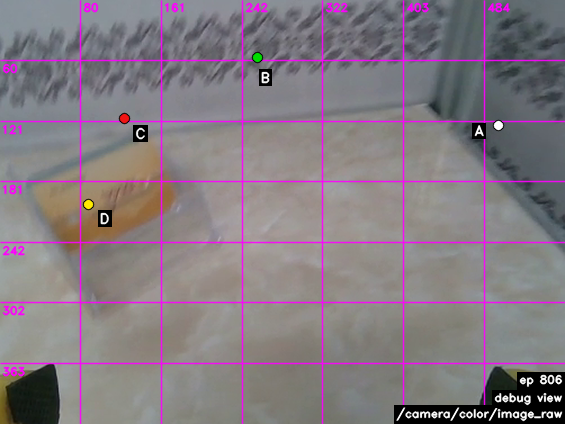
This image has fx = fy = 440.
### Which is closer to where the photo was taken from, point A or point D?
Point D.

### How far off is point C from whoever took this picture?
Approx. 492 mm.

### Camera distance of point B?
Approx. 485 mm.

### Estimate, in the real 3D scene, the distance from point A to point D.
Approx. 419 mm.

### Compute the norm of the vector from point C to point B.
Approx. 162 mm.

